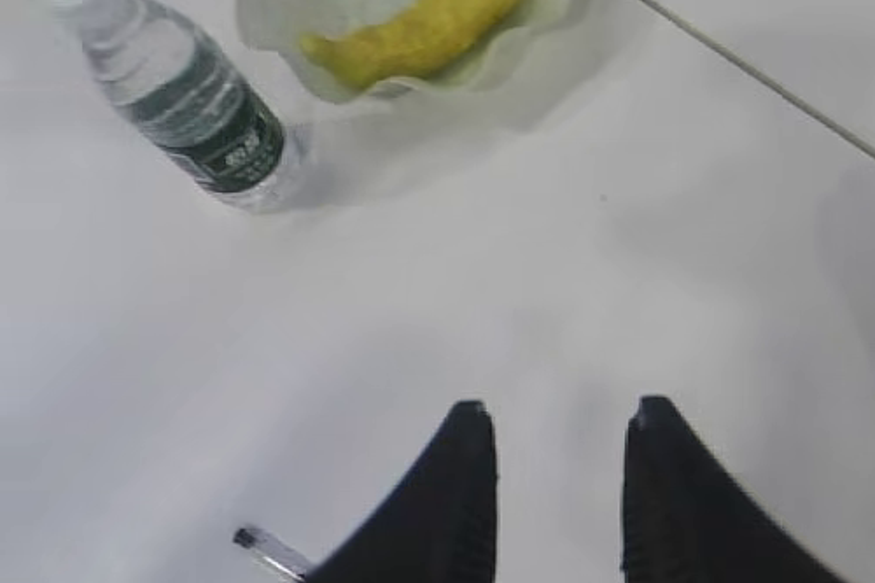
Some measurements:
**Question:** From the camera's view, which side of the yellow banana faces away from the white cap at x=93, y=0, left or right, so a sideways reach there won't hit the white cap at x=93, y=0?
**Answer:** right

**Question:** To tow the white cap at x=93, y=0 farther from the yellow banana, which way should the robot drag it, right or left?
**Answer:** left

